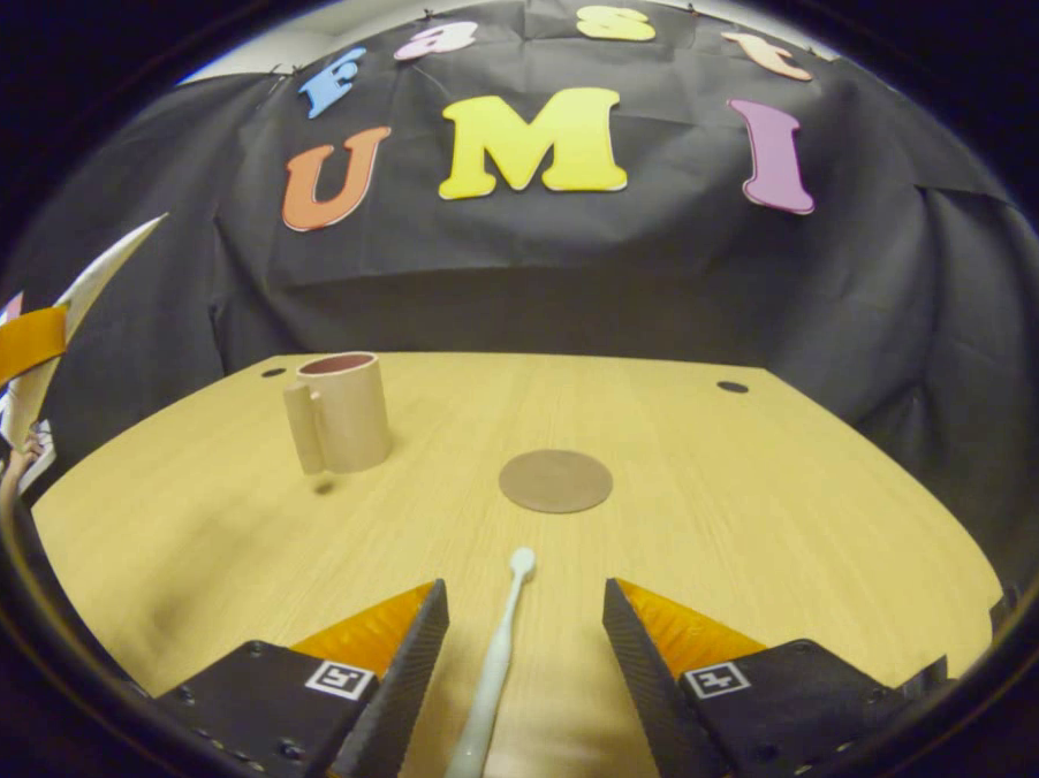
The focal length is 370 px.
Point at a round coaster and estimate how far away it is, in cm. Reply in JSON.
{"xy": [555, 480], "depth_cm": 30.3}
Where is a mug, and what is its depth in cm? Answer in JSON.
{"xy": [340, 412], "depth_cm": 28.0}
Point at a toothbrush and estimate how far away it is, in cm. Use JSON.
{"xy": [490, 679], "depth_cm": 13.2}
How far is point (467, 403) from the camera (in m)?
0.467
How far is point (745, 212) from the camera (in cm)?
48.1
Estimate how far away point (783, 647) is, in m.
0.068
